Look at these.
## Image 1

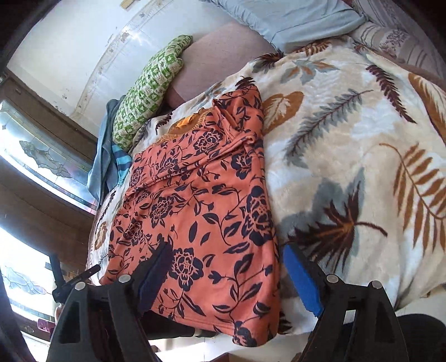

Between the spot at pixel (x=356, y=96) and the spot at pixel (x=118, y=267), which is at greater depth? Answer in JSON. {"result": "spot at pixel (x=118, y=267)"}
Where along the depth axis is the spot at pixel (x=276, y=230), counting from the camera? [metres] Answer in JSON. {"result_m": 0.188}
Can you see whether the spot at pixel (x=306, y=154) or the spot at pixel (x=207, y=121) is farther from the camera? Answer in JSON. {"result": "spot at pixel (x=207, y=121)"}
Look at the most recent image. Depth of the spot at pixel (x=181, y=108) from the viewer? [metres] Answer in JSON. {"result_m": 0.595}
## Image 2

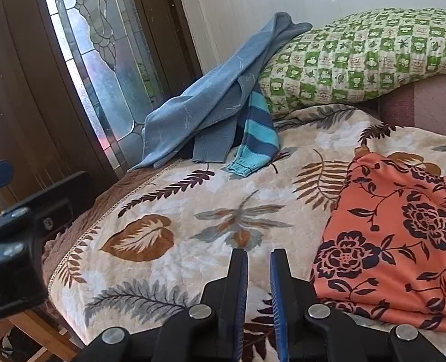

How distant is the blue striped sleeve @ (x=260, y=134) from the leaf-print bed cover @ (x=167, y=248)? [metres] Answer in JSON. {"result_m": 0.339}
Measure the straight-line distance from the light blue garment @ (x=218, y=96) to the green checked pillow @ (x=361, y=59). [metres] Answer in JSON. {"result_m": 0.343}
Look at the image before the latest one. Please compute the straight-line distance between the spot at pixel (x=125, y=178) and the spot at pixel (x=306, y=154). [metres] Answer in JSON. {"result_m": 0.667}
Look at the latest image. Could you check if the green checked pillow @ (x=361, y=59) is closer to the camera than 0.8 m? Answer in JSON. {"result": true}
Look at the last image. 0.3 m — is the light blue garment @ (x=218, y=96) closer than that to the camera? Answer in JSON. {"result": false}
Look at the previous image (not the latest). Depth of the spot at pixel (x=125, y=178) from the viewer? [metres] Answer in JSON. {"result_m": 0.622}
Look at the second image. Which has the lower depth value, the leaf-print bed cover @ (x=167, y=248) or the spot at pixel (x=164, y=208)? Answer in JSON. {"result": "leaf-print bed cover @ (x=167, y=248)"}
